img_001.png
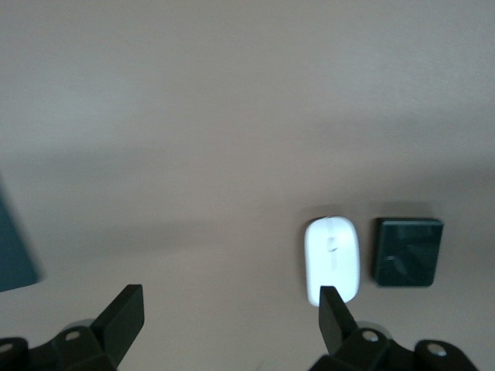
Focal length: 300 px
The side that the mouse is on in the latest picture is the right.
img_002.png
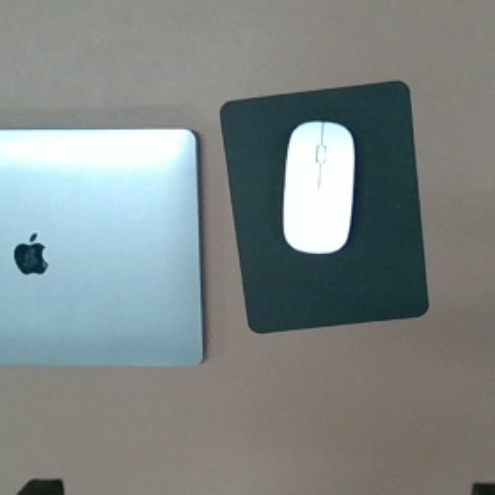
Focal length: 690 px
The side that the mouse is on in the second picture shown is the right.
